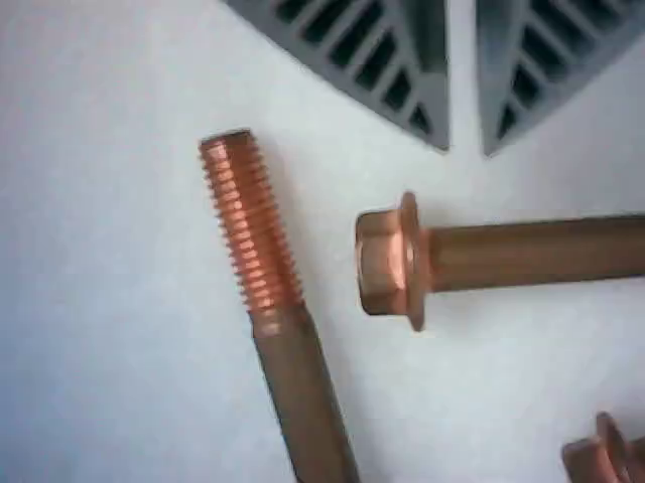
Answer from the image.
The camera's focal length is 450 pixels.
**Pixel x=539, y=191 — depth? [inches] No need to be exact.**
Pixel x=539, y=191 sits about 7 inches away.

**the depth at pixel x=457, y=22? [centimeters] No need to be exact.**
It's 21 centimeters away.

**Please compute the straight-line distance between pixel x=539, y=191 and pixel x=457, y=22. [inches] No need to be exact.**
approx 3 inches

